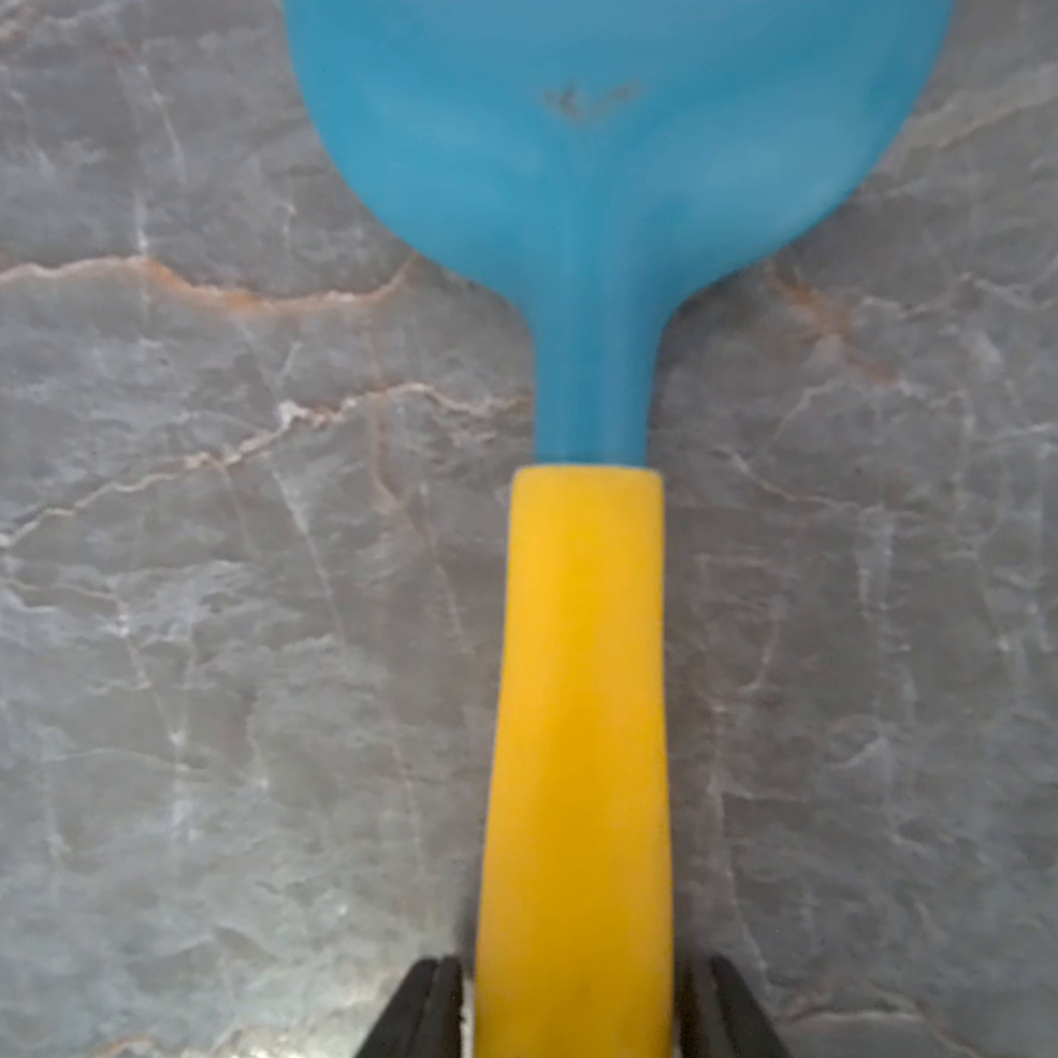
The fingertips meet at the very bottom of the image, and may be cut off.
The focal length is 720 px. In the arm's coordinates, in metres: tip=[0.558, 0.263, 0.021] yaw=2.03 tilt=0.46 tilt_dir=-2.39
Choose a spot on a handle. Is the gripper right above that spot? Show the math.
Handle: pixel (577, 870)
Where the gripper would land: (569, 1007)
Error right in the picture ~ 0.003 m
Error up in the picture ~ 0.025 m
Picture right, in the arm's axes = (cos(yaw), sin(yaw)) = (cos(2.03), sin(2.03)) = (-0.443, 0.896)
Picture up, in the arm's axes = (-sin(yaw), cos(yaw)) = (-0.896, -0.443)
Move = error right * picture right + error up * picture up = 0.003 * (-0.443, 0.896) + 0.025 * (-0.896, -0.443) = (-0.024, -0.008) m
Goal = tip + move = (0.558, 0.263) + (-0.024, -0.008) = (0.534, 0.255) m
Distance to move = sqrt((-0.024)**2 + (-0.008)**2) = 0.025 m
Lined up (within 0.02 m)? 0.025 >= 0.02, so no
